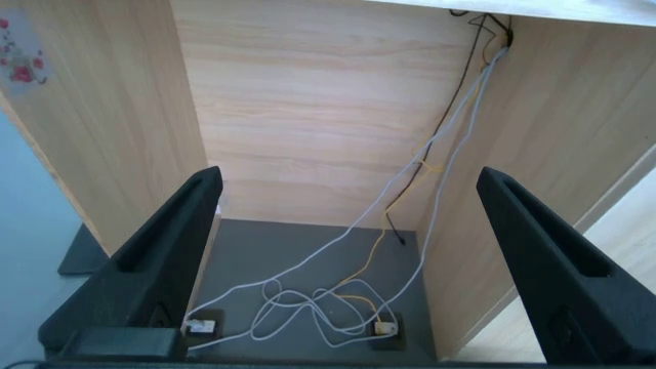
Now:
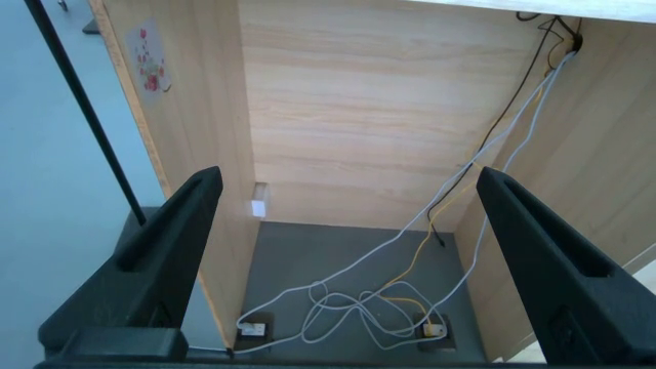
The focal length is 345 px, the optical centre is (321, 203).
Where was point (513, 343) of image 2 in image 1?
[458, 339]
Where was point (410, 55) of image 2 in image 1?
[348, 51]
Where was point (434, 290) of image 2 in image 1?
[385, 288]
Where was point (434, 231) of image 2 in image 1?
[393, 229]
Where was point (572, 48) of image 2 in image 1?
[506, 44]
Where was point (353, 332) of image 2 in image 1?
[303, 330]
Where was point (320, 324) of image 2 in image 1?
[270, 321]
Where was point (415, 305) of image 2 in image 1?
[367, 303]
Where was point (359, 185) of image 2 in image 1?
[314, 182]
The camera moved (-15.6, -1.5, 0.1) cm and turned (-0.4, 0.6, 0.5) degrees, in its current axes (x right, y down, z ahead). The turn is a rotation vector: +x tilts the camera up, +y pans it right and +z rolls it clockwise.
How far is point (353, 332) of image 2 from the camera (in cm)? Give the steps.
In image 1: (303, 330)
Lens distortion: small
With the camera's turn undone = (303, 330) rotated by (0.4, -0.6, -0.5) degrees = (301, 328)
Parallax in x = 301 - 353 = -52 px
Pixels from centre = 301 - 321 = -20 px
Depth = (focal length * move right - pixels from centre * move ahead) / parallax = (345 * (-15.6) - (-20) * 0.1) / (-52) = (-5382 - (-2)) / (-52) = -5380 / (-52) = 103.5 cm
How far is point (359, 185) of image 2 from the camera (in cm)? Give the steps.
In image 1: (314, 182)
Lens distortion: small
With the camera's turn undone = (314, 182) rotated by (0.4, -0.6, -0.5) degrees = (310, 180)
Parallax in x = 310 - 359 = -49 px
Pixels from centre = 310 - 321 = -11 px
Depth = (focal length * move right - pixels from centre * move ahead) / parallax = (345 * (-15.6) - (-11) * 0.1) / (-49) = (-5382 - (-1.1)) / (-49) = -5380.9 / (-49) = 109.8 cm
